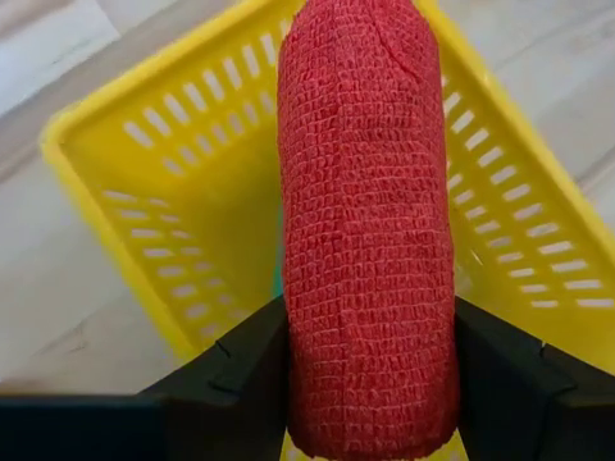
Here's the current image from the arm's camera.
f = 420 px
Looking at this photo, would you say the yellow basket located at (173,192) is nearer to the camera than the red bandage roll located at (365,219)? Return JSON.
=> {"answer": false}
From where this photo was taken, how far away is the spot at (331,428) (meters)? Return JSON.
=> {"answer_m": 0.076}
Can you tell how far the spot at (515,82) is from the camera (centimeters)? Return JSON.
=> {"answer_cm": 17.3}
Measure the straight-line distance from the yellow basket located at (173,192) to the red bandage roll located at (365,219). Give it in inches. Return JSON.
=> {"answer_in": 4.1}
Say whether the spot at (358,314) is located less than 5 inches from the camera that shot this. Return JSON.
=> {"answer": true}
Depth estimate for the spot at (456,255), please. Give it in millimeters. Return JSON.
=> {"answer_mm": 165}
